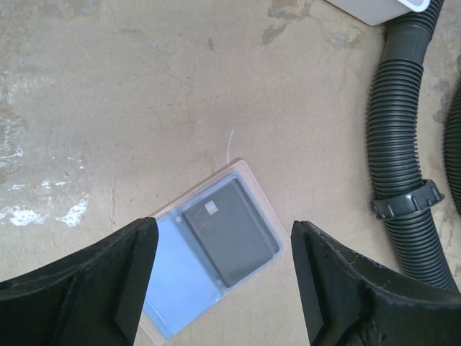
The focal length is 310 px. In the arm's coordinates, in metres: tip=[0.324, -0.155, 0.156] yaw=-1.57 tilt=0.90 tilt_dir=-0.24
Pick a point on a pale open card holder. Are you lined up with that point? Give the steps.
Pale open card holder: pixel (254, 197)
Spot straight below the gripper: (185, 204)
Gap right in the image ≈ 0.068 m
Gap up in the image ≈ 0.006 m
Image right, in the arm's axes = (cos(yaw), sin(yaw)) = (cos(-1.57), sin(-1.57)) = (0.001, -1.000)
Image up, in the arm's axes = (-sin(yaw), cos(yaw)) = (1.000, 0.001)
Move = gap right × image right + gap up × image up = 0.068 × (0.001, -1.000) + 0.006 × (1.000, 0.001) = (0.006, -0.068) m
Goal = tip + move = (0.324, -0.155) + (0.006, -0.068) = (0.330, -0.223) m
Length of the move = √(0.006² + (-0.068)²) = 0.068 m
Lined up (within 0.02 m)? 0.068 ≥ 0.02, so no
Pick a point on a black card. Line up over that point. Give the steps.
Black card: pixel (229, 231)
Spot straight below the gripper: (185, 204)
Gap right in the image ≈ 0.041 m
Gap up in the image ≈ -0.025 m
Image right, in the arm's axes = (cos(yaw), sin(yaw)) = (cos(-1.57), sin(-1.57)) = (0.001, -1.000)
Image up, in the arm's axes = (-sin(yaw), cos(yaw)) = (1.000, 0.001)
Move = gap right × image right + gap up × image up = 0.041 × (0.001, -1.000) + (-0.025) × (1.000, 0.001) = (-0.025, -0.041) m
Goal = tip + move = (0.324, -0.155) + (-0.025, -0.041) = (0.299, -0.196) m
Length of the move = √((-0.025)² + (-0.041)²) = 0.048 m
Lined up before moving (within 0.02 m)? 0.048 ≥ 0.02, so no
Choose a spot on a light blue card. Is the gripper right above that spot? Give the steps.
Light blue card: pixel (178, 289)
Spot straight below the gripper: (185, 204)
Gap right in the image ≈ -0.005 m
Gap up in the image ≈ -0.079 m
Image right, in the arm's axes = (cos(yaw), sin(yaw)) = (cos(-1.57), sin(-1.57)) = (0.001, -1.000)
Image up, in the arm's axes = (-sin(yaw), cos(yaw)) = (1.000, 0.001)
Move = gap right × image right + gap up × image up = -0.005 × (0.001, -1.000) + (-0.079) × (1.000, 0.001) = (-0.079, 0.005) m
Goal = tip + move = (0.324, -0.155) + (-0.079, 0.005) = (0.245, -0.150) m
Length of the move = √((-0.079)² + 0.005²) = 0.079 m
Lined up (within 0.02 m)? 0.079 ≥ 0.02, so no
